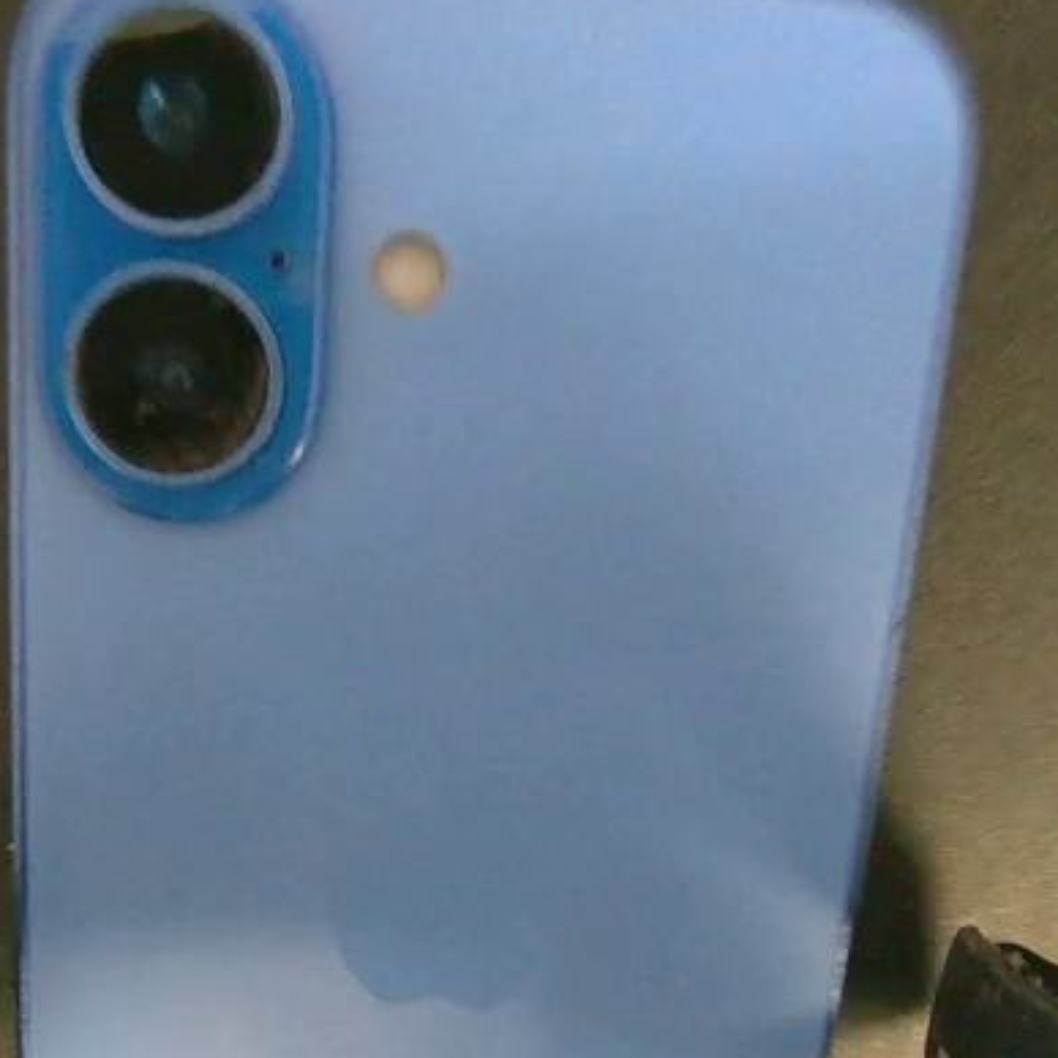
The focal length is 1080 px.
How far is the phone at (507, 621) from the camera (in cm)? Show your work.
Real size ≈ 7.5 cm
Endpoints: (14, 621), (901, 621)
Apparent size = 901 - 14 = 887 px
Distance = focal length · real size / apparent size = 1080 · 7.5 / 887 = 9.1 cm
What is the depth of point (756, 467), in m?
0.088
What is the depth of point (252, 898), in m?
0.095
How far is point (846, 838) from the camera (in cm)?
9.5
